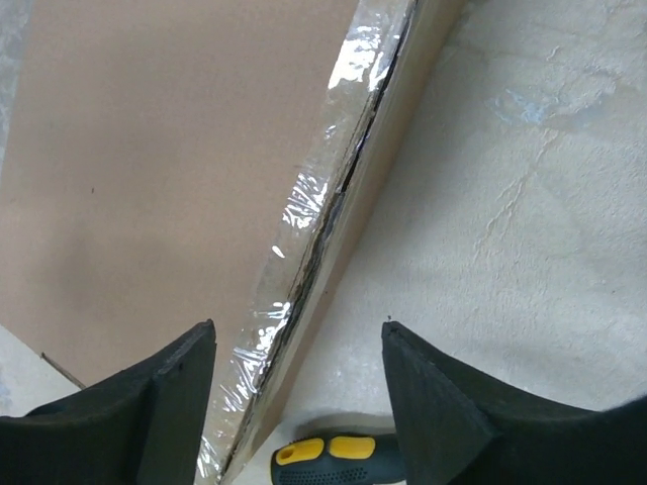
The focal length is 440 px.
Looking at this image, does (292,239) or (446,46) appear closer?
(292,239)

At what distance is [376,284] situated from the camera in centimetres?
22.0

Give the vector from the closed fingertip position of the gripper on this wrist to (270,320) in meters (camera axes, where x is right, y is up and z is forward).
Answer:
(-0.013, -0.003, 0.025)

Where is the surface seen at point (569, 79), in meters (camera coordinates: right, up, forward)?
(0.099, 0.066, 0.181)

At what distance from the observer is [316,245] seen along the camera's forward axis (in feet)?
0.532

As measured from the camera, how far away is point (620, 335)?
0.184 metres

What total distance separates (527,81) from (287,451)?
208 millimetres

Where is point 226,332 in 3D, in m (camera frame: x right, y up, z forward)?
(-0.041, -0.038, 0.182)

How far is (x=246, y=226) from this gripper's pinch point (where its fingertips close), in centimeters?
4.8

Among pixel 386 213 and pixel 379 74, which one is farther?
pixel 386 213

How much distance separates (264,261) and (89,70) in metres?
0.122

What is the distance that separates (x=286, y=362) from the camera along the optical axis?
7.44 inches

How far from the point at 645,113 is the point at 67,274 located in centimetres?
26.5

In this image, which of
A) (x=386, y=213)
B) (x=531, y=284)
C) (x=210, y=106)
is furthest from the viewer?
(x=386, y=213)

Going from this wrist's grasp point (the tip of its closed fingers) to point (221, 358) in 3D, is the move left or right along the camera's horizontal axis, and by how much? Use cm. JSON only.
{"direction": "left", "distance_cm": 3.5}

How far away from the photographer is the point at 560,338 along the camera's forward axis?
192mm

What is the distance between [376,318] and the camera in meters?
0.222

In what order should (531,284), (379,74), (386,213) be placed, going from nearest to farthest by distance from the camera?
1. (379,74)
2. (531,284)
3. (386,213)

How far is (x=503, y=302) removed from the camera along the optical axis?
199 millimetres

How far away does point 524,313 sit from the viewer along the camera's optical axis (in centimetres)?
19.7

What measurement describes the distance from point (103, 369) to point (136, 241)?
7.0cm

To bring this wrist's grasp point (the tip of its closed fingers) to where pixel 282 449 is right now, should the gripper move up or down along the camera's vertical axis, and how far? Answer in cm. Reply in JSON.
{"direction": "down", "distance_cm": 8.2}

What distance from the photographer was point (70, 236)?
8.33 inches

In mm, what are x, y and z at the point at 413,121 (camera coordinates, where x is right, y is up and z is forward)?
(42, 56, 206)

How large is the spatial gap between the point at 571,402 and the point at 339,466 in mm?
109

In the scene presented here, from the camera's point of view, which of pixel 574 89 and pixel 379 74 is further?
pixel 574 89

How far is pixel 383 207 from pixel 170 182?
0.100 meters
